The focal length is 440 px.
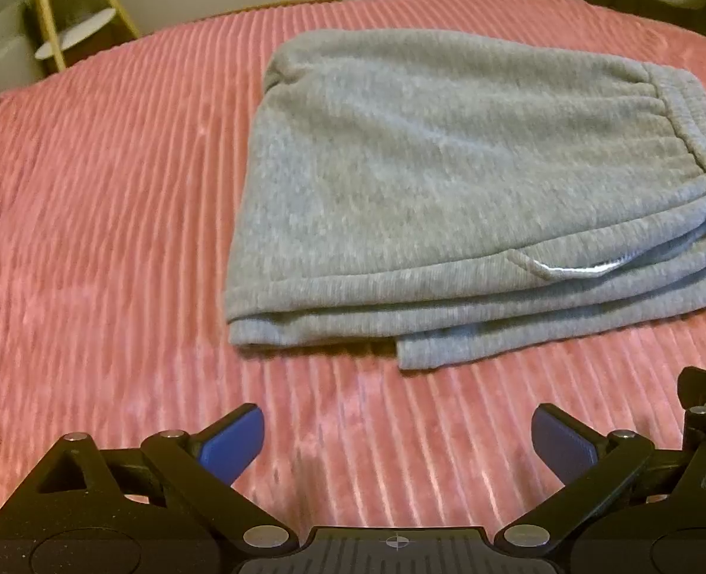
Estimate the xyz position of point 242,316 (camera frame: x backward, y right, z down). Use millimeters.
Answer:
(-223, -57, 15)

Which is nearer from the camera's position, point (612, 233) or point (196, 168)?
point (612, 233)

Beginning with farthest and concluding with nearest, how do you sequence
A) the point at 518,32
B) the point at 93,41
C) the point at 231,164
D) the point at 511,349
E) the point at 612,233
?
the point at 93,41, the point at 518,32, the point at 231,164, the point at 511,349, the point at 612,233

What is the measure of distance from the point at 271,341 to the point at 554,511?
0.179m

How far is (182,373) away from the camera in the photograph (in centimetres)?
23.3

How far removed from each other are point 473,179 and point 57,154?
16.15 inches

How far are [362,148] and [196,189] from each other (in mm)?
132

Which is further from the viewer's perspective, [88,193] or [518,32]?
[518,32]

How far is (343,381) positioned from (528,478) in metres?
0.106

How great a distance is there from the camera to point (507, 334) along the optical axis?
0.224 m

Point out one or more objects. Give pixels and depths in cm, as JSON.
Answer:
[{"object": "gold tiered shelf", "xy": [69, 10], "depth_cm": 136.0}, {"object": "pink ribbed bedspread", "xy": [69, 236], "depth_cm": 30.9}]

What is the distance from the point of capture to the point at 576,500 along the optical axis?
0.219 ft

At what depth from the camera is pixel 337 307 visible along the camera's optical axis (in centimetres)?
22.0

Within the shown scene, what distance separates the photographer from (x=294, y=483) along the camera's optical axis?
0.200 metres

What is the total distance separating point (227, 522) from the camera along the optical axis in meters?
0.066

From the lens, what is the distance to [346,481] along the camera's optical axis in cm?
19.8

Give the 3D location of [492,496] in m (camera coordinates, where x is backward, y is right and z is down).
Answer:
(-0.186, 0.065, 0.099)

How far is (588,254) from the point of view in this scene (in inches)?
7.58
